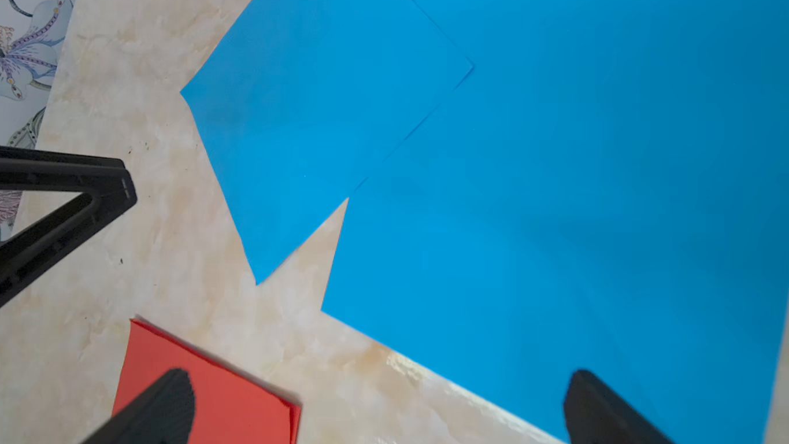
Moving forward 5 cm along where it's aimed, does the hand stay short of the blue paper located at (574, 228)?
Yes.
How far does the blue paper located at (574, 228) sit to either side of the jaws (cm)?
right 8.3
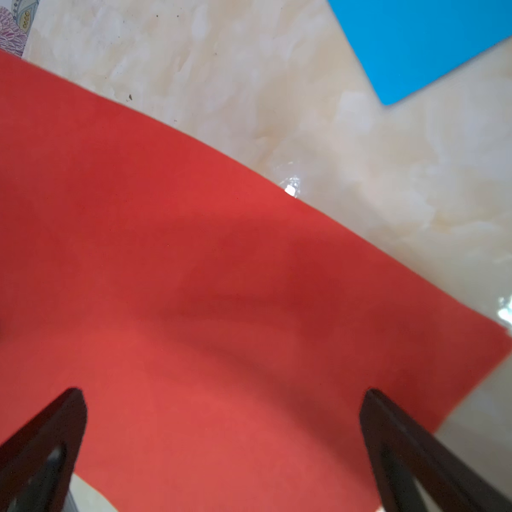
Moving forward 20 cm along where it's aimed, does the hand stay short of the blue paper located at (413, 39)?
No.
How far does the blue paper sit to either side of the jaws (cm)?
right 7.4
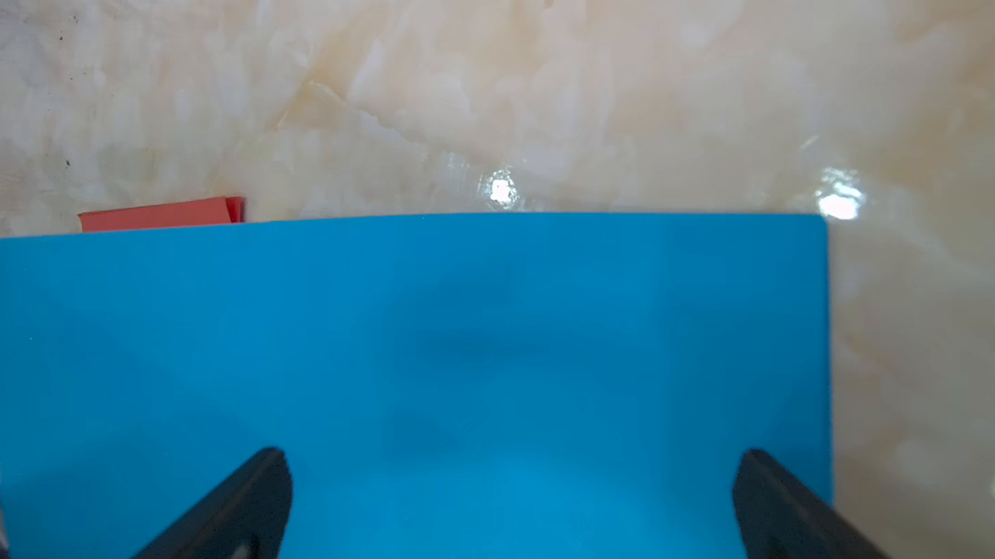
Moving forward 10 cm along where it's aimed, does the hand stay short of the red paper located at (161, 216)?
Yes.
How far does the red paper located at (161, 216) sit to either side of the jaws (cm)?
left 19.7
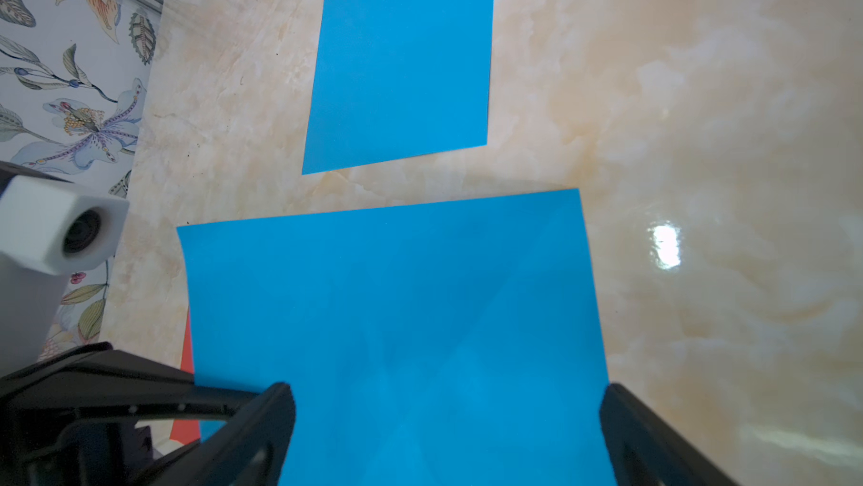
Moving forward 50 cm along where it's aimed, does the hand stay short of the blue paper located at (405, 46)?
No.
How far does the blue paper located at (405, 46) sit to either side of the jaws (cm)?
left 3.7
